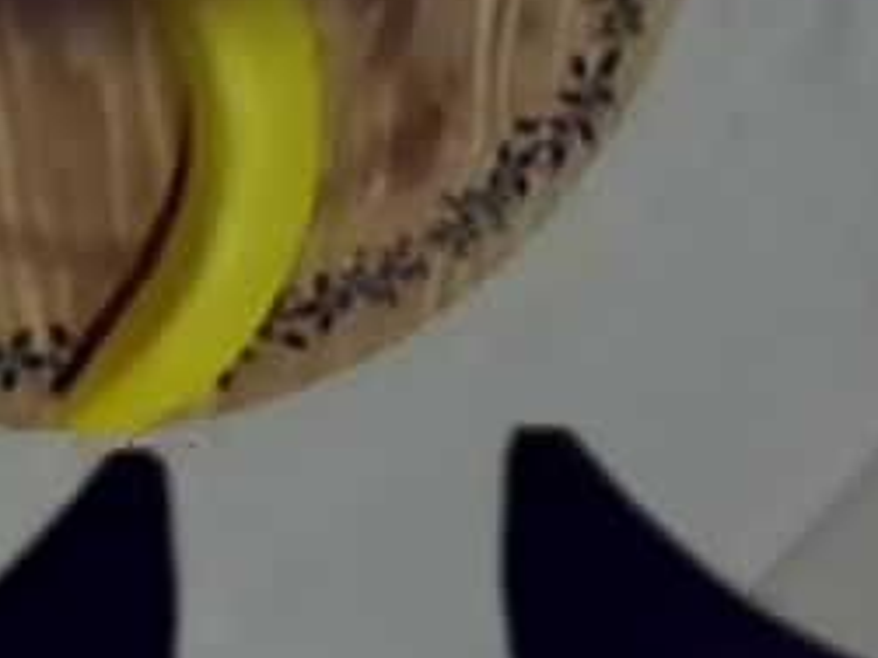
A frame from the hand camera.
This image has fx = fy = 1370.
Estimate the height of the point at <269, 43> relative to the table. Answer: 1.2 inches
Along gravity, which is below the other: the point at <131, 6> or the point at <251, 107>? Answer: the point at <131, 6>
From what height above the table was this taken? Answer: 12.2 inches
